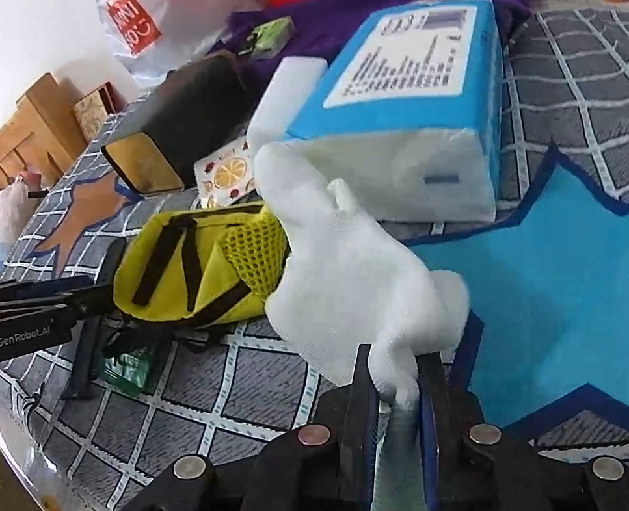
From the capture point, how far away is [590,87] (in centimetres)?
19.4

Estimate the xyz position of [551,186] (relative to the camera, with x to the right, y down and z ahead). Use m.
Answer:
(0.110, -0.033, 0.163)

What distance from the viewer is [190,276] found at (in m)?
0.198

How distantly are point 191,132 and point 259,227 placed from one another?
15.4 centimetres

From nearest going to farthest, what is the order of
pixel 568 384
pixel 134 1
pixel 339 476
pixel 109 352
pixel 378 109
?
pixel 339 476 → pixel 568 384 → pixel 378 109 → pixel 109 352 → pixel 134 1

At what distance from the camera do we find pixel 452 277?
124 millimetres

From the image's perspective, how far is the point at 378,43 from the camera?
20.2 centimetres

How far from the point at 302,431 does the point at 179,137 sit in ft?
0.864

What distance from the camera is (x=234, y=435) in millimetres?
155

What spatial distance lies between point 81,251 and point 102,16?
0.422m

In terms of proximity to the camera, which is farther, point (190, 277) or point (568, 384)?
point (190, 277)

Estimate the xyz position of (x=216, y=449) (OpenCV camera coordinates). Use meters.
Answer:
(-0.045, 0.081, 0.154)

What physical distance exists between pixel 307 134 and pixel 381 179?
38 millimetres

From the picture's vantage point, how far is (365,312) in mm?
121

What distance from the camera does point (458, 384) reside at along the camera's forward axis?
0.424 feet

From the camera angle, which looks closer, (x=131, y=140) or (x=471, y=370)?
(x=471, y=370)

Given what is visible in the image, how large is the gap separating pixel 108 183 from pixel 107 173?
0.034 m

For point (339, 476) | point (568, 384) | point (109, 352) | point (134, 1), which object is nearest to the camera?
point (339, 476)

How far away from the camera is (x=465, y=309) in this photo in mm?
119

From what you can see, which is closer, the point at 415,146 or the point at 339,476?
the point at 339,476

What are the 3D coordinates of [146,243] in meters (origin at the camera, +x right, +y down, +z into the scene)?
(-0.101, -0.007, 0.225)

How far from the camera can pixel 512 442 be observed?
0.069 metres

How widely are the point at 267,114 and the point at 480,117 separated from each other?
0.371ft
